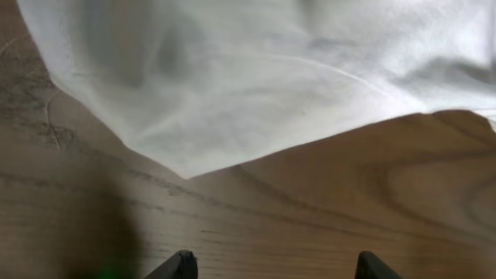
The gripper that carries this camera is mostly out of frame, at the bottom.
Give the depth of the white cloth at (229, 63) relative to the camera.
0.141 metres
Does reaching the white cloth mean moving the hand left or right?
left
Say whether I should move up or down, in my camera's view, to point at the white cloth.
up
